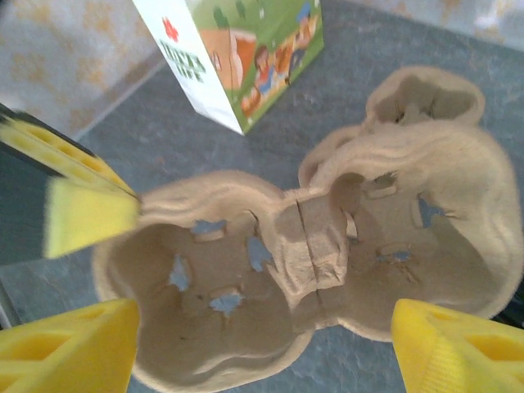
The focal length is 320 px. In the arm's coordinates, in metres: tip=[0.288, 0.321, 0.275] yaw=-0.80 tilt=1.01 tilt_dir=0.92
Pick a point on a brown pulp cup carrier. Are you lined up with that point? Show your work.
Brown pulp cup carrier: at (457, 268)
Where the gripper would land if lowered vertically: (302, 341)
Gap right in the picture ~ 0.082 m
Gap up in the picture ~ 0.034 m
Picture right, in the arm's axes = (cos(yaw), sin(yaw)) = (cos(-0.80), sin(-0.80)) = (0.697, -0.717)
Picture up, in the arm's axes = (-sin(yaw), cos(yaw)) = (0.717, 0.697)
Move = gap right * picture right + gap up * picture up = 0.082 * (0.697, -0.717) + 0.034 * (0.717, 0.697) = (0.082, -0.035) m
New position = tip + move = (0.288, 0.321) + (0.082, -0.035) = (0.370, 0.286) m
Distance to move = sqrt(0.082**2 + (-0.035)**2) = 0.089 m
Lined up (within 0.02 m)? 0.089 >= 0.02, so no
